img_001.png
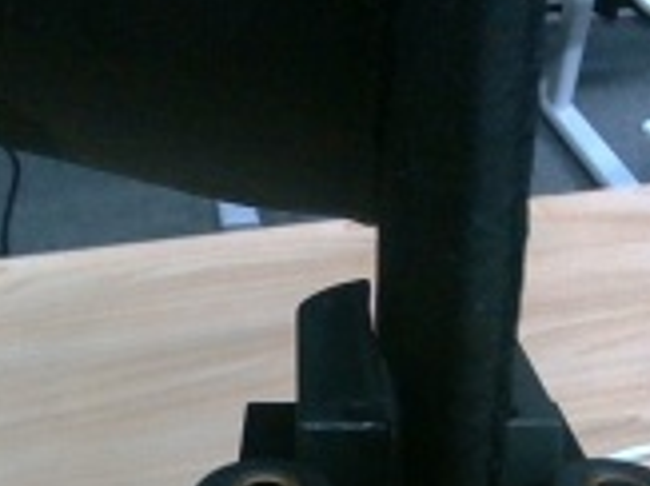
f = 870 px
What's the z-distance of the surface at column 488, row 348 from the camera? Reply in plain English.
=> 6.6 cm from the camera.
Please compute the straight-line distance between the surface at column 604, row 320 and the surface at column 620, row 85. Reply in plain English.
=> It's about 183.5 cm.
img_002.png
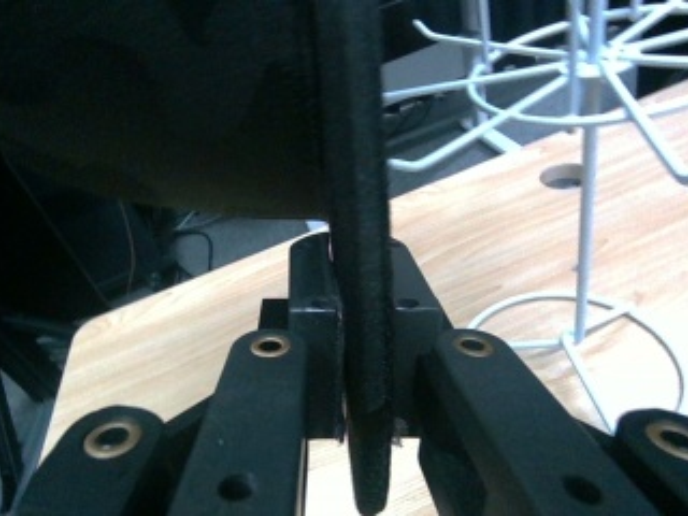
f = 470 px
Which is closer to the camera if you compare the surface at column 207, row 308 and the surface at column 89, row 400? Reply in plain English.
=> Looks like the surface at column 89, row 400.
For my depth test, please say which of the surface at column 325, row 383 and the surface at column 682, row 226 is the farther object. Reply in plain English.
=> The more distant is the surface at column 682, row 226.
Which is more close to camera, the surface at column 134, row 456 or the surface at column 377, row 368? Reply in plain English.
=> The surface at column 134, row 456, by the look of it.
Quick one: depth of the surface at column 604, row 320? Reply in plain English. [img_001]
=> I'd say 46.4 cm.
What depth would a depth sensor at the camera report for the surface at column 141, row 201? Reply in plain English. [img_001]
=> The surface at column 141, row 201 sits about 165.2 cm away.
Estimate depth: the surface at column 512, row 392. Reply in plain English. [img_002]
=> It's about 6.6 cm away.
